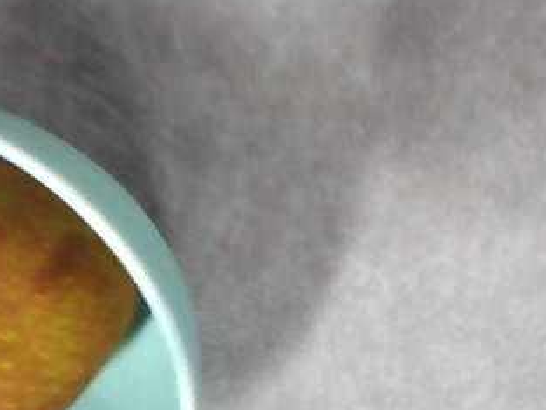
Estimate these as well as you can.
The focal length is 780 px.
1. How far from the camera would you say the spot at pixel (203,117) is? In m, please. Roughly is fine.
0.19 m
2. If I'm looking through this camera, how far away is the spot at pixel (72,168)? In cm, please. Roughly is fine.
15 cm
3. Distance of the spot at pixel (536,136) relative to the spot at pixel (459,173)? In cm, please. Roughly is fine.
2 cm
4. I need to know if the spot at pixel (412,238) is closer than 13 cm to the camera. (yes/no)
no
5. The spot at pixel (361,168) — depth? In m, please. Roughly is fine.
0.19 m
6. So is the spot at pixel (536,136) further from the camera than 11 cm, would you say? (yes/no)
yes
